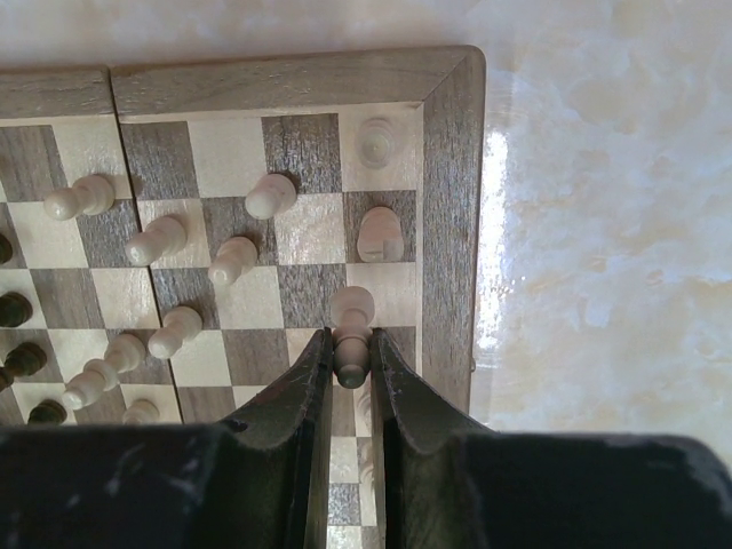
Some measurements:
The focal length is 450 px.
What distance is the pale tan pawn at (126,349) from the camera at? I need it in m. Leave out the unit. 0.204
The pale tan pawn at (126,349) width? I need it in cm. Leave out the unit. 1.4
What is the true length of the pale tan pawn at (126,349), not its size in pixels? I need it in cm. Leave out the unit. 4.2
